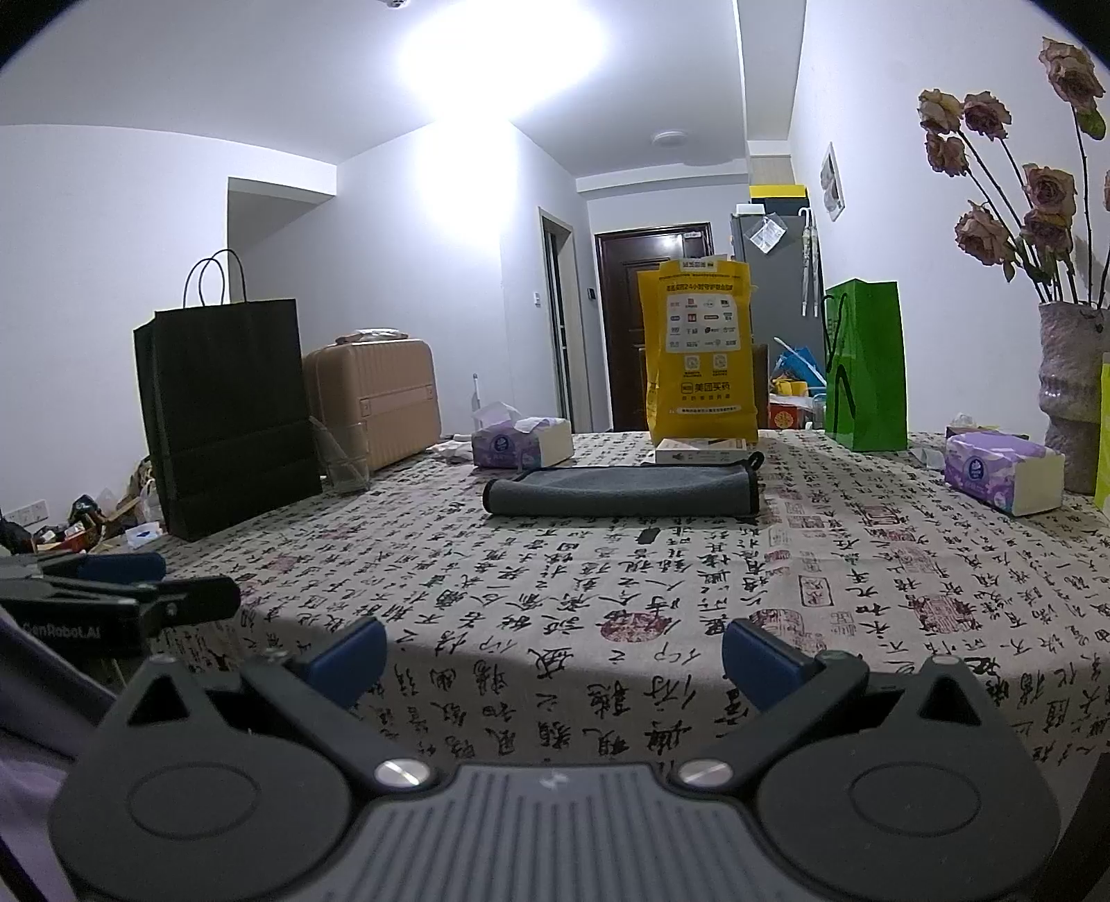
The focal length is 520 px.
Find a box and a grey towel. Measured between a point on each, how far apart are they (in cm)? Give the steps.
Box: at (533, 443), depth: about 75.8 cm
Grey towel: at (572, 490), depth: about 53.7 cm
Gap across the image: about 9.0 cm
Depth gap = 75.8 - 53.7 = 22.1 cm
Distance = sqrt(gap across the image^2 + depth gap^2) = sqrt(9.0^2 + 22.1^2) = 23.9 cm
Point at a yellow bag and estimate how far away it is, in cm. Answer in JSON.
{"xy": [695, 305], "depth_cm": 73.6}
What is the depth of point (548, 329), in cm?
376.8
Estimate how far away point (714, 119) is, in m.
3.025
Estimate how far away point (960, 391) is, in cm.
99.3
